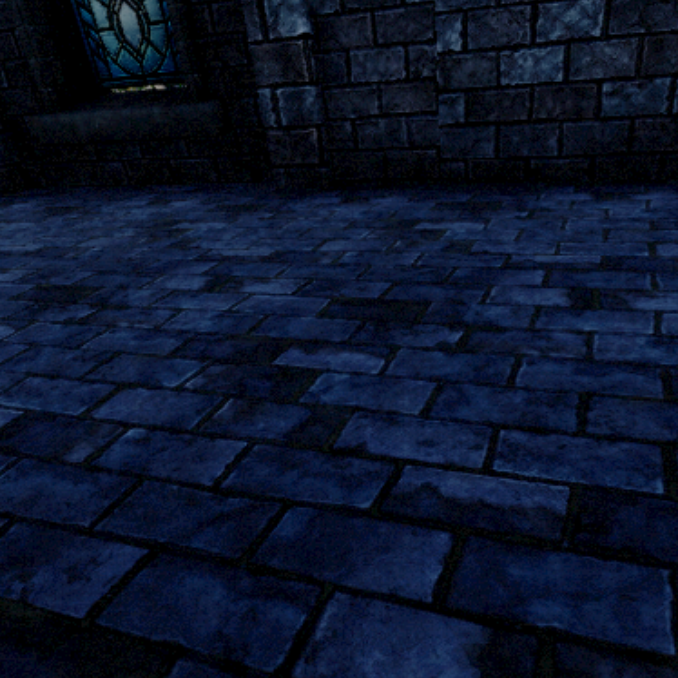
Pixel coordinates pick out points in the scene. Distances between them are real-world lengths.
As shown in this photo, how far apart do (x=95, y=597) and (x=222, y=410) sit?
2.08 feet

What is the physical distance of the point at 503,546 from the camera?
3.27 ft

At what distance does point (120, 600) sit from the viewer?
1016 millimetres

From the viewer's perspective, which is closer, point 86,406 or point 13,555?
point 13,555

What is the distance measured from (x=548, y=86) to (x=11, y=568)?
139 inches

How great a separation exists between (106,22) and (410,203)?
9.96 feet

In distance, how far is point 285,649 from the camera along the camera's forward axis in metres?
0.87

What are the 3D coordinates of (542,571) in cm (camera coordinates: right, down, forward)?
(35, 40, 93)

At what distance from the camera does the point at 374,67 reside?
385cm

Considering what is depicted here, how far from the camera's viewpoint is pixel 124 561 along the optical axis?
1.11 metres

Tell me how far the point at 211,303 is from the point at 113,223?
6.20 feet

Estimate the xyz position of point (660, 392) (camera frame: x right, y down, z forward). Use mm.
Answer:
(811, 136, 1386)

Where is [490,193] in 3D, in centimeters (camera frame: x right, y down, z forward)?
(92, -85, 357)

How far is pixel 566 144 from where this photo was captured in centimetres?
355

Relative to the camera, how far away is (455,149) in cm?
384

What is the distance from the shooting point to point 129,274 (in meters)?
2.88

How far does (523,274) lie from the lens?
7.41 ft

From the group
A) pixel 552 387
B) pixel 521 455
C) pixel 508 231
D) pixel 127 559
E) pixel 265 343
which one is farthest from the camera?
pixel 508 231

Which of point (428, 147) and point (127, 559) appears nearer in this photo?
point (127, 559)

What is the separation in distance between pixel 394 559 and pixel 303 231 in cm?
245

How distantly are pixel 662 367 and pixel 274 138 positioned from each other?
3.34 meters

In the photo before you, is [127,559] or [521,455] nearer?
[127,559]

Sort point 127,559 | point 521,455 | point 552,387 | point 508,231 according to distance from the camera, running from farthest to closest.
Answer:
1. point 508,231
2. point 552,387
3. point 521,455
4. point 127,559
